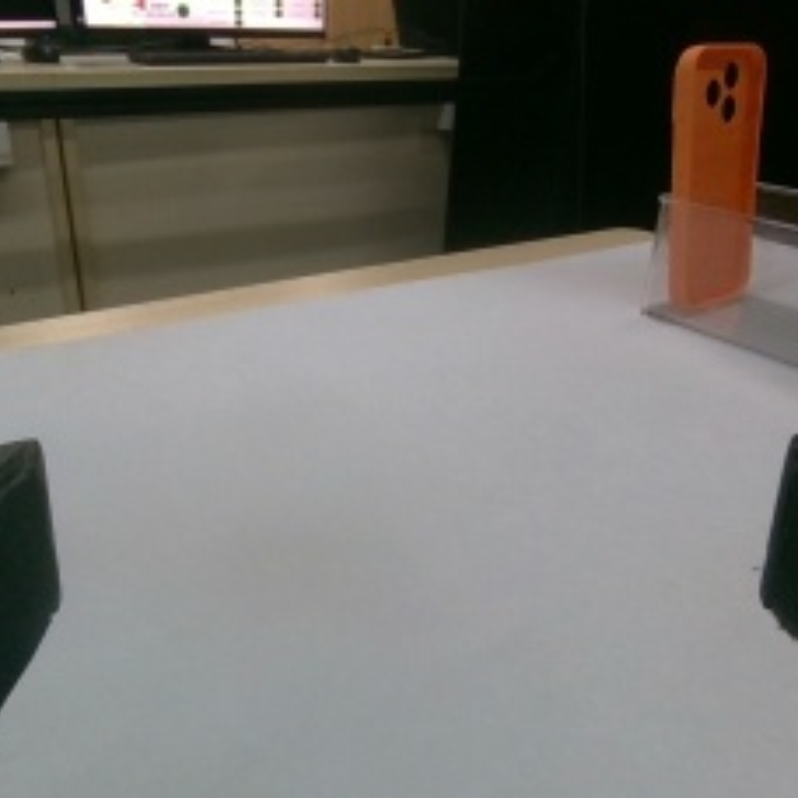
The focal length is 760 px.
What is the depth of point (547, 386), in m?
0.39
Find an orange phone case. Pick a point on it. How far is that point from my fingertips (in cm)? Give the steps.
Where the fingertips would meet: at (399, 471), depth ~ 11.4 cm
Orange phone case: at (722, 68), depth ~ 44.1 cm
Ahead = object depth - fingertip depth = 44.1 - 11.4 = 32.7 cm
Right of the fingertips ~ 21.7 cm
Down from the fingertips ~ -21.4 cm
Distance = sqrt(ahead**2 + right**2 + down**2) = sqrt(32.7**2 + 21.7**2 + (-21.4)**2) = 44.7 cm
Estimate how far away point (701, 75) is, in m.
0.43
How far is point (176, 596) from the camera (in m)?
0.24
